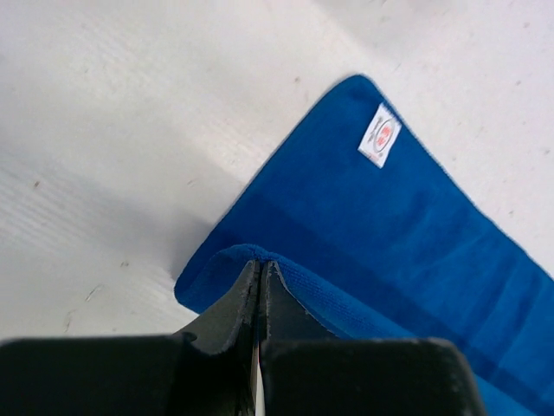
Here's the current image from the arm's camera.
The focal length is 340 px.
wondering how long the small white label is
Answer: About 1.4 inches.
